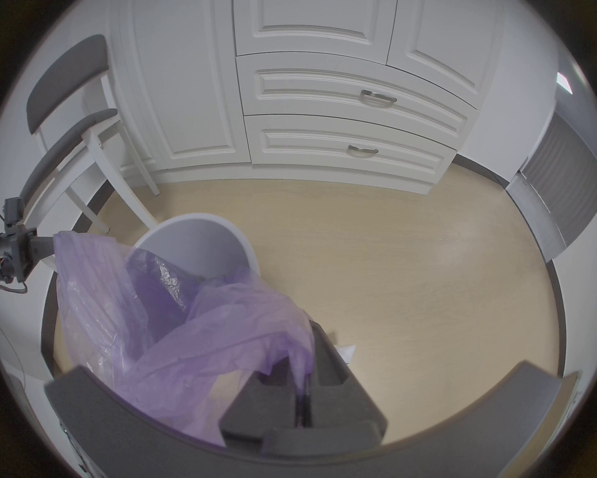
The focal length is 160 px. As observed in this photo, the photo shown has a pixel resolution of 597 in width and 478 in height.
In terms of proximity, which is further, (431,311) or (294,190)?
(294,190)

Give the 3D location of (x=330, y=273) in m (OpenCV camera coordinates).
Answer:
(0.085, 0.091, 0.427)

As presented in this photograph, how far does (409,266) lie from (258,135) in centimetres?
64.4

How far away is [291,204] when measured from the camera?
0.57 metres

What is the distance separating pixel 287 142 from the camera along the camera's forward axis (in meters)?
0.49

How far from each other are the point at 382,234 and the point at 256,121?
547 mm

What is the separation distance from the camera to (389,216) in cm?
55.1

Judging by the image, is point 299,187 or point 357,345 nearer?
point 357,345

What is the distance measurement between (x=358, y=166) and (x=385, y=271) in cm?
38.6

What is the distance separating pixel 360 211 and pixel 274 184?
0.35 m

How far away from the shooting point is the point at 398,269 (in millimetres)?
436

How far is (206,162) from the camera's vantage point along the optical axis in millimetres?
552

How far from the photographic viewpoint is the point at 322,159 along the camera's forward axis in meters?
0.54

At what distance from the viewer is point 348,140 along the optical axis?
0.47 meters

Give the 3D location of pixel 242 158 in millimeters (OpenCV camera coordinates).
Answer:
(-212, -304, 544)

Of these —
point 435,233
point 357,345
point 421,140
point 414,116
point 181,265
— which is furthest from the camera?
point 435,233

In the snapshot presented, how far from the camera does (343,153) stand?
516mm

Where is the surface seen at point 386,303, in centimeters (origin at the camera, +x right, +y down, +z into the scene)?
(23.3, 17.0, 38.0)

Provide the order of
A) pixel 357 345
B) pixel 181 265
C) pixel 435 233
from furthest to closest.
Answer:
pixel 435 233
pixel 357 345
pixel 181 265

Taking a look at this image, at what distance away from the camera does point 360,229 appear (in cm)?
51.4

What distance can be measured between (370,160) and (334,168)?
0.445ft

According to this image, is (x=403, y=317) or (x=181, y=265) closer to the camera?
(x=181, y=265)

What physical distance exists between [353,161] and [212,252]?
54.1 cm
